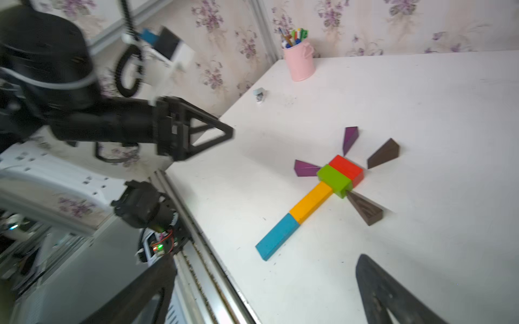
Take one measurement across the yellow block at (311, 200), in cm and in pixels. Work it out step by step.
True size ≈ 9.1 cm
Endpoints: (294, 218), (328, 185)
Size in pixels = √((328 - 294)² + (218 - 185)²) = 47 px
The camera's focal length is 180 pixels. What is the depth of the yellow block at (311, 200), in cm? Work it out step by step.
Depth = focal length × true size / size in pixels = 180 × 9.1 / 47 = 34.9 cm
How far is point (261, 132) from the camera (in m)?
0.581
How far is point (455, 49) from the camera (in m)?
0.480
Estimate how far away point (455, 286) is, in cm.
22.4
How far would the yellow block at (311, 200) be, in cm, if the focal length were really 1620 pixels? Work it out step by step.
Depth = focal length × true size / size in pixels = 1620 × 9.1 / 47 = 313.7 cm
